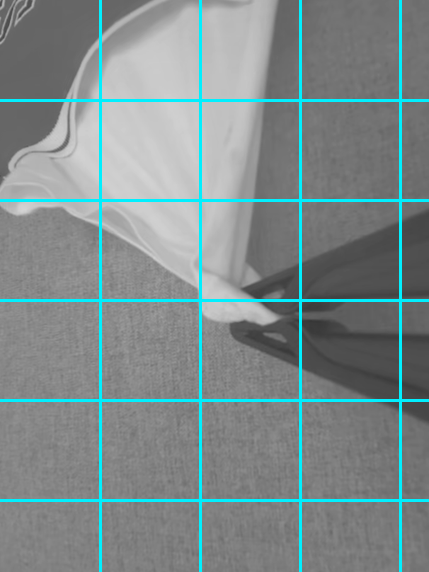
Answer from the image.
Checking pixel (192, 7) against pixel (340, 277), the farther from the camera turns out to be pixel (192, 7).
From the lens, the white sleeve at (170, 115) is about 0.150m away.
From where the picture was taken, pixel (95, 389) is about 0.156m away.
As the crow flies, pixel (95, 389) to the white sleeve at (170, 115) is 0.124m.
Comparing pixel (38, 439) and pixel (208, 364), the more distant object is pixel (38, 439).
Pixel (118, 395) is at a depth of 0.150m.
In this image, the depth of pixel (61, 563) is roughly 0.159m.
